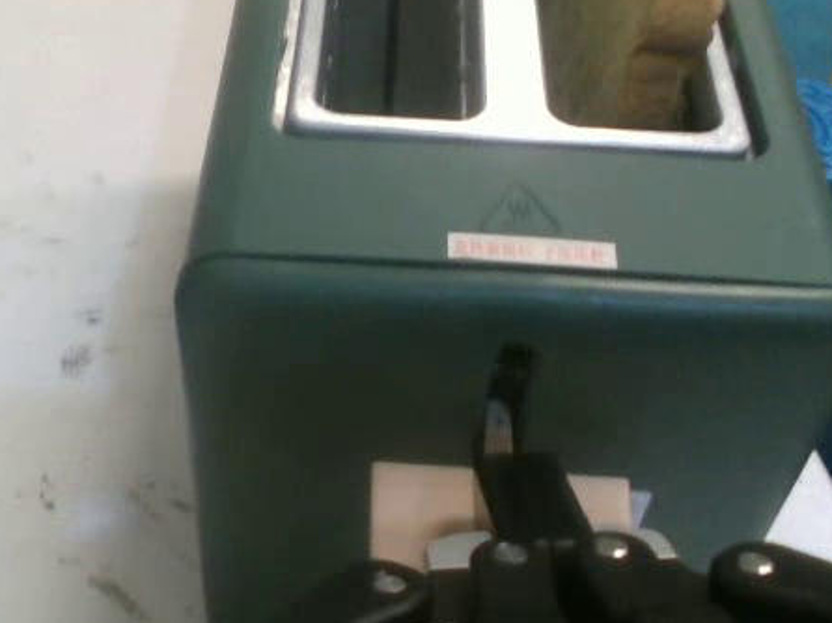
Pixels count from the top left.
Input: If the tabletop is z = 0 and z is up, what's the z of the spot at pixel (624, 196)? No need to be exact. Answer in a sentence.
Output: It's 157 millimeters up.
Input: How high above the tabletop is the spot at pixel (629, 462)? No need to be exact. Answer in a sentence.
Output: It's 109 millimeters up.
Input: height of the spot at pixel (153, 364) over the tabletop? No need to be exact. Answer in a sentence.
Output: It's 0 millimeters up.
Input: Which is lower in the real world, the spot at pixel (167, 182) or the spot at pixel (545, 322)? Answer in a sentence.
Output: The spot at pixel (167, 182) is lower.
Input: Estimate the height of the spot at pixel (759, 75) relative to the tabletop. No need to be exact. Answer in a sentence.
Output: It's 158 millimeters up.
